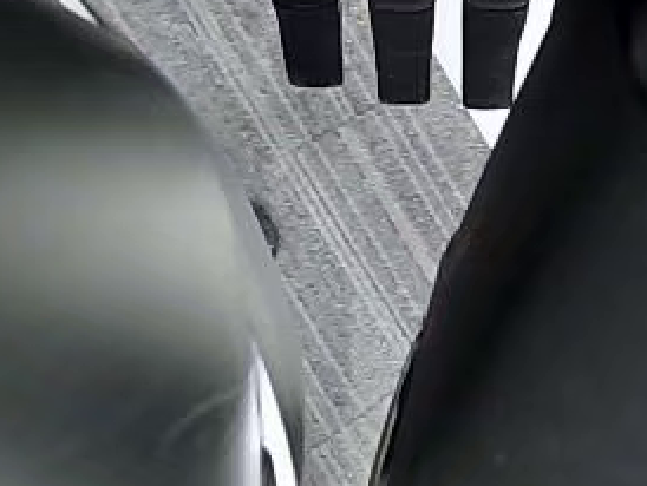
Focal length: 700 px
distant one of point 511,62, point 152,27	point 152,27
point 466,156 distance from viewpoint	0.605 metres
closer: point 357,277 or point 105,421	point 105,421
true distance point 357,277 to point 178,411	0.486 metres
